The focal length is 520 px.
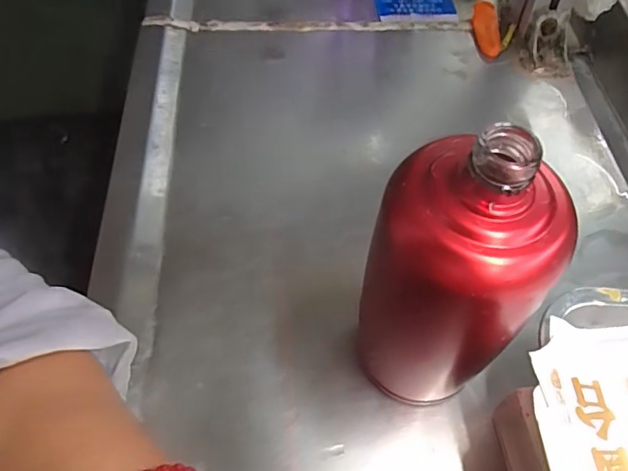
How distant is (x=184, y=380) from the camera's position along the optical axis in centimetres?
33.2

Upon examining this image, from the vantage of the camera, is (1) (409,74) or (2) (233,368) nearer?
(2) (233,368)

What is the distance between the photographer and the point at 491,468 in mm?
307

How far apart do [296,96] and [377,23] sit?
0.112 meters

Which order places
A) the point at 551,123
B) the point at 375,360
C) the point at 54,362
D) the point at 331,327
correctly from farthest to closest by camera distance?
the point at 551,123 → the point at 331,327 → the point at 375,360 → the point at 54,362

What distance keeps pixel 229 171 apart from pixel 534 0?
0.380m

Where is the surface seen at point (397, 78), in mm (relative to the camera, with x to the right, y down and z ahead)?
(87, -162, 534)

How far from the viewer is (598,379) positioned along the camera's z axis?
27.2 cm

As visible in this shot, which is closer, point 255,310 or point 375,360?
point 375,360

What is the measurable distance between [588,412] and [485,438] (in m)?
0.075

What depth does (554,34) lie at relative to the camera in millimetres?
507

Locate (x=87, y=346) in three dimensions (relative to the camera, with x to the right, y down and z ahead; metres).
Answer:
(-0.118, 0.058, 0.282)

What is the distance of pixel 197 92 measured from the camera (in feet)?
1.797

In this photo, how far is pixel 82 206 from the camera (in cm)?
93.5

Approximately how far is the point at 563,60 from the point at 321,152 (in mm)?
274

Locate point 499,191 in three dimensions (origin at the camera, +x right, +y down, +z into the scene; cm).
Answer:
(6.9, -1.6, 19.2)

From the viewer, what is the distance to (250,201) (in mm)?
684

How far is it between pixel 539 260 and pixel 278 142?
44.2 cm

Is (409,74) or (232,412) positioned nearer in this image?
(232,412)

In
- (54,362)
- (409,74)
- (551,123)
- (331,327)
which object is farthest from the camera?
(409,74)

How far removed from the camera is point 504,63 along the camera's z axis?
0.519 metres

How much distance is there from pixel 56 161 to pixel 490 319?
0.911 m

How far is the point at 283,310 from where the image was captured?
36.3 centimetres
